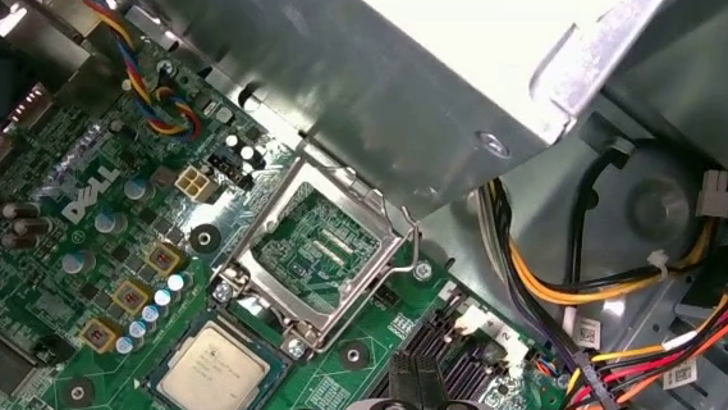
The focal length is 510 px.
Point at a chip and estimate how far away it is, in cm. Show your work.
Location: (132, 295)
Opposite edges: (119, 285), (144, 305)
Size in pixels = √((144 − 119)² + (305 − 285)²) = 32 px
Physical size ≈ 1.2 cm
Distance = focal length × physical size / size in pixels = 510 × 1.2 / 32 = 19.1 cm
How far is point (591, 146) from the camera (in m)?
0.23
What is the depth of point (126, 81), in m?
0.20
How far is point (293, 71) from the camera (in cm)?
13.2
